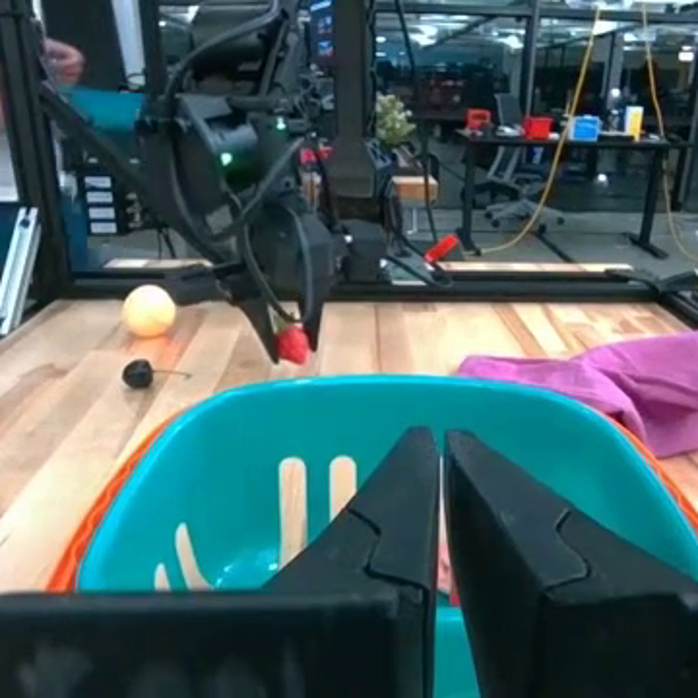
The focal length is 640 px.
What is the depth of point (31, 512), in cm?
37.6
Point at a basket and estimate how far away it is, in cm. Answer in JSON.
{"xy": [179, 532], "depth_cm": 29.2}
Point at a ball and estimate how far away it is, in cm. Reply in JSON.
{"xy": [150, 311], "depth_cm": 62.9}
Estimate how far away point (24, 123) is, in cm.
66.3
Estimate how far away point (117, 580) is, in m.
0.231
